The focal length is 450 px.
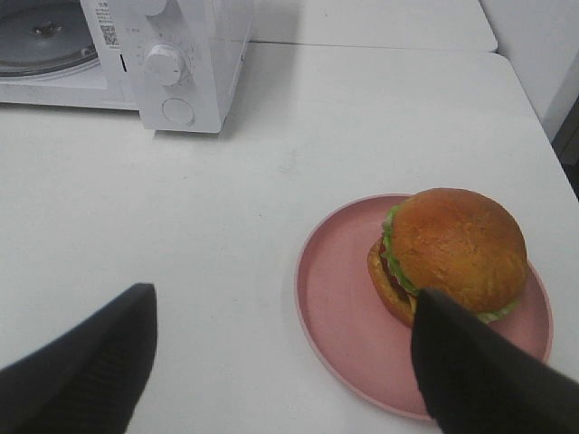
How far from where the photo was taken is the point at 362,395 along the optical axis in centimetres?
32.2

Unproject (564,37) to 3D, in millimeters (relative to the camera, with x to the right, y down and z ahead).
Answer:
(308, -181, 510)

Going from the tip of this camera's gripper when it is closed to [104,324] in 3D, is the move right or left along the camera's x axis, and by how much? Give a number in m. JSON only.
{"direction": "left", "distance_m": 0.037}

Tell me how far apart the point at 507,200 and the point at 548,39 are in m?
0.223

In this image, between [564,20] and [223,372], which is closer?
[223,372]

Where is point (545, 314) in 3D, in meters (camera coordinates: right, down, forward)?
(0.197, 0.088, 0.351)

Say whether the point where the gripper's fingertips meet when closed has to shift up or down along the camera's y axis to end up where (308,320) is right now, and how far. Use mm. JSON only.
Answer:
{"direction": "down", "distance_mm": 67}

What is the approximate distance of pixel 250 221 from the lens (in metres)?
0.455

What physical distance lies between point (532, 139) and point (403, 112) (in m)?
0.153

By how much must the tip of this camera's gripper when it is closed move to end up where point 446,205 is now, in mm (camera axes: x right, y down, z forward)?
(103, -27, 179)

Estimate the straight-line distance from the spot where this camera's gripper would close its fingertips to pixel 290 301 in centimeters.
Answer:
27.9

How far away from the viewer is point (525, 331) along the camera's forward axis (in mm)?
352

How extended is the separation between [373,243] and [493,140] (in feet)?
0.751

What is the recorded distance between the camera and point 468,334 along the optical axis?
96 mm

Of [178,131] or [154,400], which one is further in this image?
[178,131]

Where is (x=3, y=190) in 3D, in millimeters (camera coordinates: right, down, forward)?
(-305, -10, 486)

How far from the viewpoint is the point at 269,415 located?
33.0 cm

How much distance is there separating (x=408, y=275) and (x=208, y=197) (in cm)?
24.2

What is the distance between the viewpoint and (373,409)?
13.04 inches

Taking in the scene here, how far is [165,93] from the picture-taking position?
0.494 metres

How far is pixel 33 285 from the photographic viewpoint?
0.406 metres

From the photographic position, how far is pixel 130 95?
0.501m

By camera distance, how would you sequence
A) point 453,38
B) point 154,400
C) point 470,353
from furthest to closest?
point 453,38, point 154,400, point 470,353

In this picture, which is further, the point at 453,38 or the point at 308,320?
the point at 453,38

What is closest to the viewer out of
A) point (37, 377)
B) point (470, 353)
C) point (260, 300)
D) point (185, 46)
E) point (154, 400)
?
point (37, 377)

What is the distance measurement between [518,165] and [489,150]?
3.6cm

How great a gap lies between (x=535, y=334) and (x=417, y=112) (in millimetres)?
316
